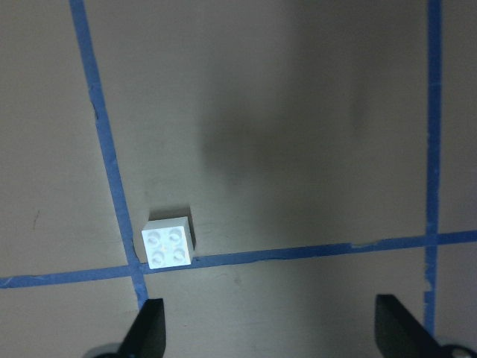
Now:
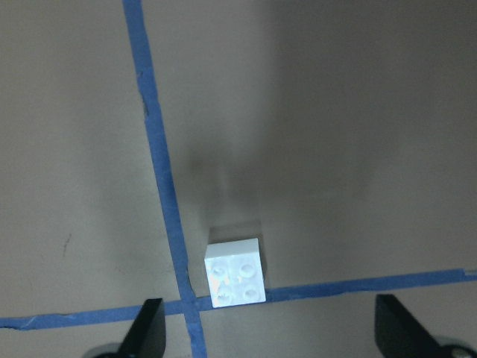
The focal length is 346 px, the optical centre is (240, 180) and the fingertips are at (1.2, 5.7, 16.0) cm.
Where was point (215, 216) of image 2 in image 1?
[154, 199]
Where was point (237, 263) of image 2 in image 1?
[167, 234]
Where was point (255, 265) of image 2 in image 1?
[180, 235]
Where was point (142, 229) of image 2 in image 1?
[96, 208]
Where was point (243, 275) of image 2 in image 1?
[171, 243]
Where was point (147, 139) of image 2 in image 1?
[98, 137]
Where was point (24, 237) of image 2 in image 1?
[2, 213]
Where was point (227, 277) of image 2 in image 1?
[159, 245]
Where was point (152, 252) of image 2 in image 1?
[104, 226]
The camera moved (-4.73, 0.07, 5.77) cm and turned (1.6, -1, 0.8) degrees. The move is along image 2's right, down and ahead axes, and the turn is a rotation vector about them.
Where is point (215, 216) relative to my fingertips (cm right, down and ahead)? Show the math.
In image 1: (154, 199)
Lens distortion: small
Corrected for the turn = (154, 199) rotated by (-1.6, 1, -0.8) degrees = (161, 210)
Disparity in x = 161 − 215 = -54 px
Pixels from centre = 161 − 240 = -79 px
Depth = (focal length × move right − pixels from centre × move ahead) ÷ disparity = (346 × (-4.73) − (-79) × 5.77) ÷ (-54) = (-1636.58 − (-455.83)) ÷ (-54) = -1180.75 ÷ (-54) = 21.9 cm
Right of the camera = (x − centre x) × depth ÷ focal length = (215 − 240) × 21.9 ÷ 346 = -1.6 cm
Down from the camera = (y − centre y) × depth ÷ focal length = (216 − 180) × 21.9 ÷ 346 = 2.3 cm
From the fingertips = (right, down, depth) − fingertips = (-1.6, 2.3, 21.9) − (1.2, 5.7, 16.0) = (-2.8, -3.4, 5.9) cm
Between the fingers? no
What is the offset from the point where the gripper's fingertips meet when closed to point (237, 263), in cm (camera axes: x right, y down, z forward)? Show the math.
In image 1: (167, 234)
Lens distortion: small
Corrected for the turn = (167, 234) rotated by (-1.6, 1, -0.8) degrees = (174, 245)
Disparity in x = 174 − 237 = -63 px
Pixels from centre = 174 − 240 = -66 px
Depth = (focal length × move right − pixels from centre × move ahead) ÷ disparity = (346 × (-4.73) − (-66) × 5.77) ÷ (-63) = (-1636.58 − (-380.82)) ÷ (-63) = -1255.76 ÷ (-63) = 19.9 cm
Right of the camera = (x − centre x) × depth ÷ focal length = (237 − 240) × 19.9 ÷ 346 = -0.2 cm
Down from the camera = (y − centre y) × depth ÷ focal length = (263 − 180) × 19.9 ÷ 346 = 4.8 cm
From the fingertips = (right, down, depth) − fingertips = (-0.2, 4.8, 19.9) − (1.2, 5.7, 16.0) = (-1.4, -0.9, 3.9) cm
Between the fingers? no
